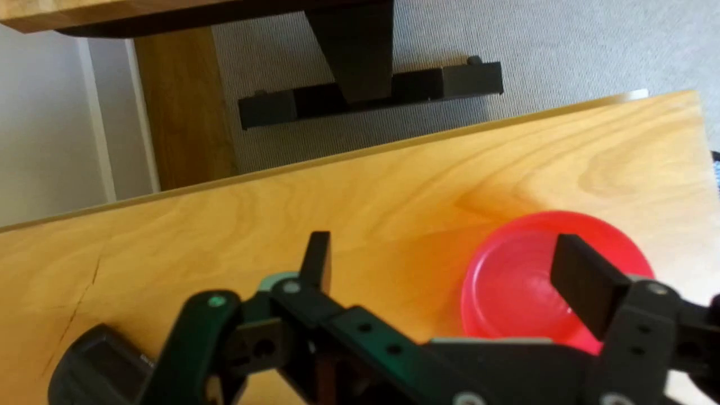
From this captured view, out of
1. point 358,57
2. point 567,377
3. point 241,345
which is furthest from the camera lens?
point 358,57

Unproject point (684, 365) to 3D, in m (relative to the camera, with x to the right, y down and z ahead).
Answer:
(0.089, 0.045, 0.114)

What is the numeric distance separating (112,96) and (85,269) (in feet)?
2.867

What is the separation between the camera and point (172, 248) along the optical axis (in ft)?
1.055

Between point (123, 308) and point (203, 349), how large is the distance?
0.936ft

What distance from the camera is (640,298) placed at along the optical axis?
0.111 metres

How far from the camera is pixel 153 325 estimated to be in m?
0.323

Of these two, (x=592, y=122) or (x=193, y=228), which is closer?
(x=592, y=122)

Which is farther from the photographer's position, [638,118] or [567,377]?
[638,118]

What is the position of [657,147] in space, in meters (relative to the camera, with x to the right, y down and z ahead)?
(0.209, -0.040, 0.293)

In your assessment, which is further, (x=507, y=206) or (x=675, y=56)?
(x=675, y=56)

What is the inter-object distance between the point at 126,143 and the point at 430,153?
998mm

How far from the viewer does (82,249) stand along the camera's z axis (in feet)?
1.074

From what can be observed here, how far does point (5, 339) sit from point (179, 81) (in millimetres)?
953

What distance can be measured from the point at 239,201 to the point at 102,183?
80.0 cm

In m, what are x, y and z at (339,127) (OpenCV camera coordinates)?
(-0.062, -0.206, 1.104)

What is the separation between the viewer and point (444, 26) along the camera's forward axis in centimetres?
107.5

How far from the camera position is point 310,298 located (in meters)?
0.110

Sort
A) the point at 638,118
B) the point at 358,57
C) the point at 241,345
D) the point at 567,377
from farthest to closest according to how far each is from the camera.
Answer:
1. the point at 358,57
2. the point at 638,118
3. the point at 241,345
4. the point at 567,377

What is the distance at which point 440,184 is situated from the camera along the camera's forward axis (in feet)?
1.004

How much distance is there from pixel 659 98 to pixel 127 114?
1150mm

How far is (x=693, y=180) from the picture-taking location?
0.292 metres

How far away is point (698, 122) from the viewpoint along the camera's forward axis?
0.955 feet
